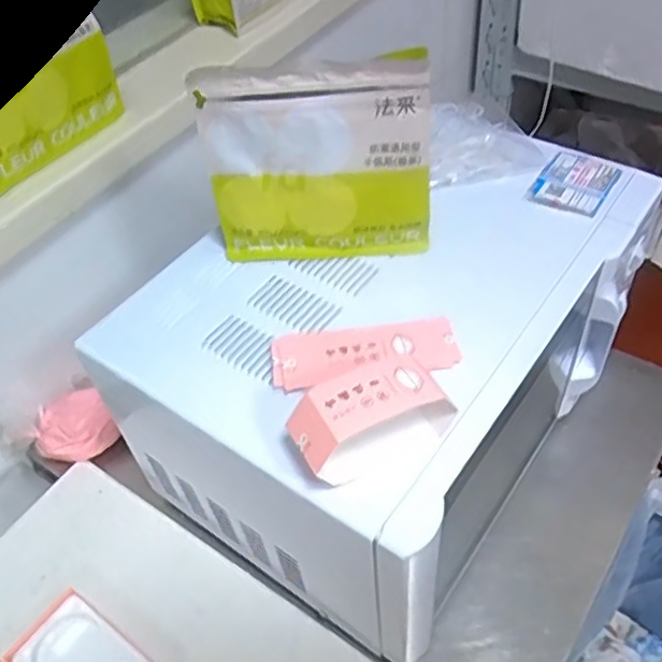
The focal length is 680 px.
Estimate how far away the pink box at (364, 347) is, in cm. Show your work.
Edges: (271, 366), (454, 338)
Actual size ≈ 14.1 cm
Size in pixels = √((454 − 271)² + (366 − 338)²) = 185 px
Distance from the camera = focal length × actual size / size in pixels = 680 × 14.1 / 185 = 51.8 cm
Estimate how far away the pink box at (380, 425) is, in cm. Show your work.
Edges: (299, 452), (435, 380)
Actual size ≈ 10.1 cm
Size in pixels = √((435 − 299)² + (452 − 380)²) = 154 px
Distance from the camera = focal length × actual size / size in pixels = 680 × 10.1 / 154 = 44.6 cm
